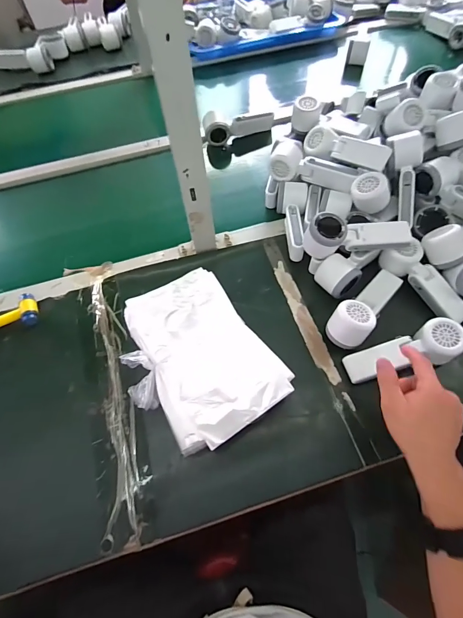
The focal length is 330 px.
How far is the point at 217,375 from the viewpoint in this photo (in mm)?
449

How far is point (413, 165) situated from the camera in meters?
0.57

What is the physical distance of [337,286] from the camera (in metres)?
0.53

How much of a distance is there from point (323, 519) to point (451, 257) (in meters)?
0.49

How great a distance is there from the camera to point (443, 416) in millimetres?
367

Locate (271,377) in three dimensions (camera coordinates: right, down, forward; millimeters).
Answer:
(55, 93, 454)

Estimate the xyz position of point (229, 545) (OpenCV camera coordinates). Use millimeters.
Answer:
(-4, 432, 608)

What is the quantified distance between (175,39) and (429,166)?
1.522ft

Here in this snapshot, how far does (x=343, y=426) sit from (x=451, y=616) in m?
0.21

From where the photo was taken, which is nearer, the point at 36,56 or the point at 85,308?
the point at 85,308

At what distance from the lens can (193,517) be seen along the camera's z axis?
42.1cm

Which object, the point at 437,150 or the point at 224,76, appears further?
the point at 224,76

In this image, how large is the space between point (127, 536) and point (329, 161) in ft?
2.21

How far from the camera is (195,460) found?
0.45m

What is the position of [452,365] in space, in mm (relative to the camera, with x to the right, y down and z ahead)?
(337, 86, 505)

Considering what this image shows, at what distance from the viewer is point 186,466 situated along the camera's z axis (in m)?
0.45

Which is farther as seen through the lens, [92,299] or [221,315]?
[92,299]

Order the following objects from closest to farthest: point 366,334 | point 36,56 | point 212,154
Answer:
point 366,334 → point 212,154 → point 36,56

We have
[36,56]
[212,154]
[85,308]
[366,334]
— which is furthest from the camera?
[36,56]

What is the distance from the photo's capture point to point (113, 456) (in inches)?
17.99

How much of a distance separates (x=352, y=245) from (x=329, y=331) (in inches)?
5.78

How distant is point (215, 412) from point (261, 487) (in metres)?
0.12

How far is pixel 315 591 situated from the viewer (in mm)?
539
